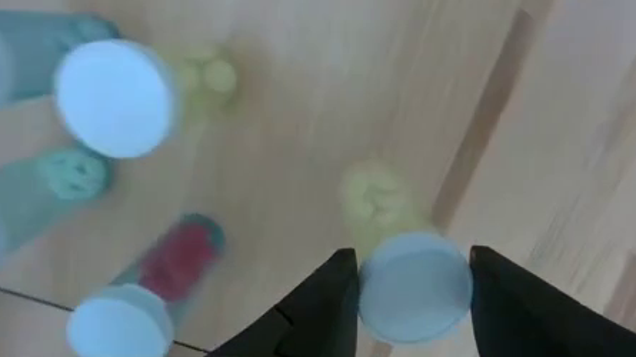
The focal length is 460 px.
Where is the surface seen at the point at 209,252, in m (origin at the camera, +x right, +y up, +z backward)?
(-0.039, -0.027, -0.173)

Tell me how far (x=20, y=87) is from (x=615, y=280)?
0.839 ft

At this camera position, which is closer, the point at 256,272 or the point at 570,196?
the point at 256,272

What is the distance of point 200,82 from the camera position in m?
0.16

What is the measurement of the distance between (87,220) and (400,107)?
129 mm

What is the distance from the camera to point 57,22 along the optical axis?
14.4 centimetres

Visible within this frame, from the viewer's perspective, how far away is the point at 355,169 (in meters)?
0.17

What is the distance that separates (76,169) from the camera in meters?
0.17

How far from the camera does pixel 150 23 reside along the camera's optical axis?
0.536 ft

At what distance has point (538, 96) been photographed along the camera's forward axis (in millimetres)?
197

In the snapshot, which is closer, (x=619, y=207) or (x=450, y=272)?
(x=450, y=272)

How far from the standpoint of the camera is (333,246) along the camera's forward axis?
0.592 ft

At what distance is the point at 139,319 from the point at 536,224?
178 mm

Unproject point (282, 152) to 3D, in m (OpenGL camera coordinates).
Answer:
(-0.012, 0.010, -0.171)

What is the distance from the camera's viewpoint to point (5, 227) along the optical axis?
0.435 feet

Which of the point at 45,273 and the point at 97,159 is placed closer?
the point at 97,159

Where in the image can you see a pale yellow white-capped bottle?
(412,284)

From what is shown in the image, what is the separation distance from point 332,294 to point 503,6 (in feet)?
0.39
